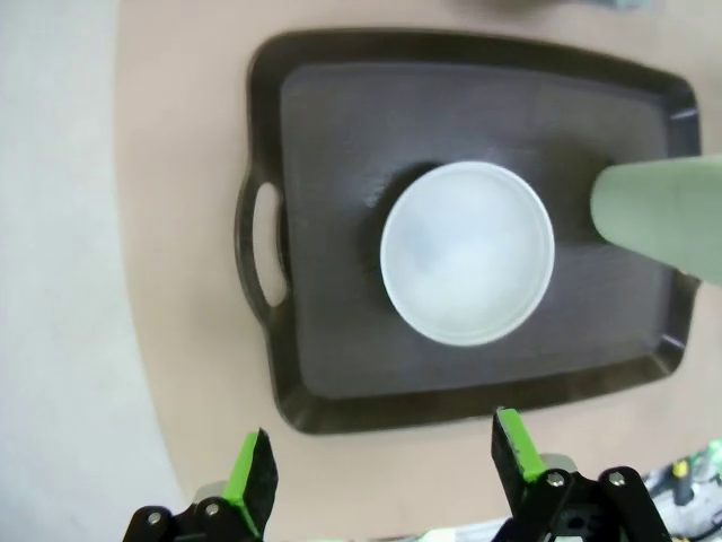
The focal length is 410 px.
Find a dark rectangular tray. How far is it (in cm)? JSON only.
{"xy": [357, 112], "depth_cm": 27.4}
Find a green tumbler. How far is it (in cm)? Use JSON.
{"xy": [658, 209], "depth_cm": 21.4}
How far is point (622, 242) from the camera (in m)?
0.283
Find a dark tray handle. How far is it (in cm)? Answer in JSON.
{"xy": [262, 309], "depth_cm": 29.5}
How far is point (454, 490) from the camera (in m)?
0.370
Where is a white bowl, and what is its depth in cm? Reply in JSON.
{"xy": [467, 239], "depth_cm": 29.0}
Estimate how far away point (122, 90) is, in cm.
24.5
